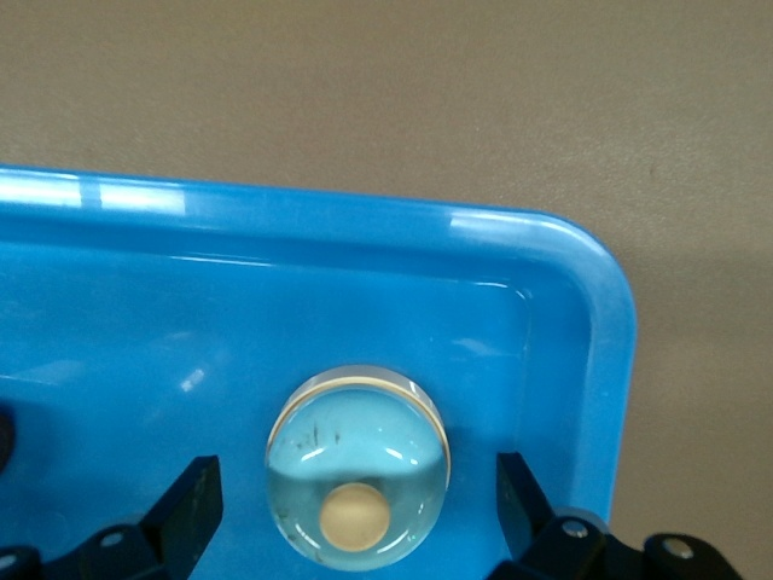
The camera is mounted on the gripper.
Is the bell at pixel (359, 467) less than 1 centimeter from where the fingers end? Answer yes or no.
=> no
